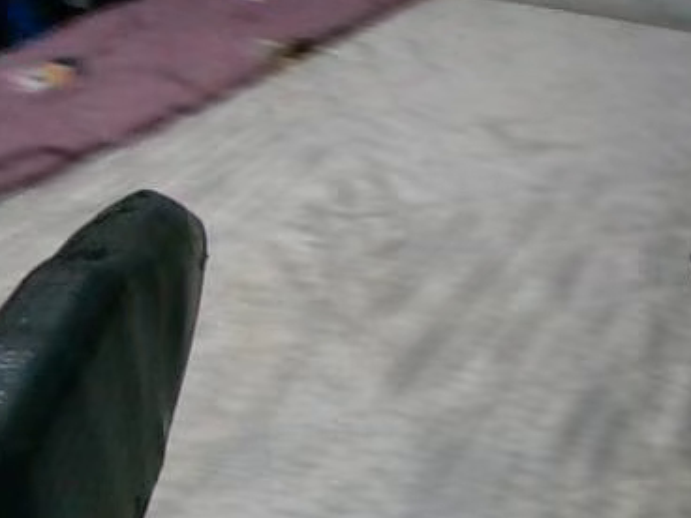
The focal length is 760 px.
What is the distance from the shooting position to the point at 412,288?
28.66 inches

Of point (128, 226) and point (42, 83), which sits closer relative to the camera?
point (128, 226)

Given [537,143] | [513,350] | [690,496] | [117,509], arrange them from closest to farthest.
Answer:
1. [117,509]
2. [690,496]
3. [513,350]
4. [537,143]

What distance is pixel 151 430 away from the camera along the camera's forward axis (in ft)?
0.279

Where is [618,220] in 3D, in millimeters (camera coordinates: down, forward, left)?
(-41, 807, -295)

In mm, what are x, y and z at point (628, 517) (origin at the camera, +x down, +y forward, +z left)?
(174, 519, -191)

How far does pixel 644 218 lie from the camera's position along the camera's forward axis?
0.808m

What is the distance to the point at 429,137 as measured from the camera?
0.981 m

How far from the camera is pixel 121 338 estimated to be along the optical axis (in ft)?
0.242

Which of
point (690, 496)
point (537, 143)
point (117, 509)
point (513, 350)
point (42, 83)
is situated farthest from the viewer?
point (42, 83)

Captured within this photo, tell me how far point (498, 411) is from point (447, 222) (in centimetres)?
27.2

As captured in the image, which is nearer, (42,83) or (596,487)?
(596,487)

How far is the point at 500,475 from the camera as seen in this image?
550 millimetres

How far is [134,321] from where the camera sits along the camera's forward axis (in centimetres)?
7.7

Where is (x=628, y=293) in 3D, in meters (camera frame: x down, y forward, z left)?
(0.033, 0.707, -0.266)

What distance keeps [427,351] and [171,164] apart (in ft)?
1.463

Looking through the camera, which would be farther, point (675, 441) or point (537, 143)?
point (537, 143)

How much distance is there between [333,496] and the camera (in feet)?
1.785

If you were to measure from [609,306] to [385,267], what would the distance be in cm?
21.5

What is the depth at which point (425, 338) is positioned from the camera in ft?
2.199

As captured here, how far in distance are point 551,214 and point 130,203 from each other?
77.2cm

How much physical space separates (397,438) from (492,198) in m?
0.362

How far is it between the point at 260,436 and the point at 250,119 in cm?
55.8
